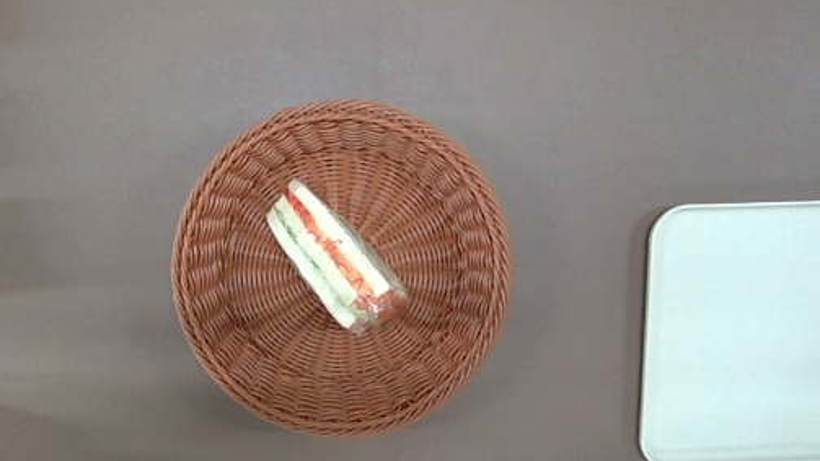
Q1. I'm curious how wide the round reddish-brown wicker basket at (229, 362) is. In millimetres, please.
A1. 292 mm.

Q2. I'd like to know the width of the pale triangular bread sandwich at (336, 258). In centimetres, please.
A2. 5.5 cm.

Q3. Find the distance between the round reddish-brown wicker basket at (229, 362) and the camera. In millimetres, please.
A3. 570 mm.

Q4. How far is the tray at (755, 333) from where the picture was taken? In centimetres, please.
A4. 61.9 cm.

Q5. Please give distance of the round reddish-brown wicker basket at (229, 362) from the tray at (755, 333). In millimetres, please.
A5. 512 mm.

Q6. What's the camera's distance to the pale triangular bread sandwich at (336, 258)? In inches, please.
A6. 19.6 in.

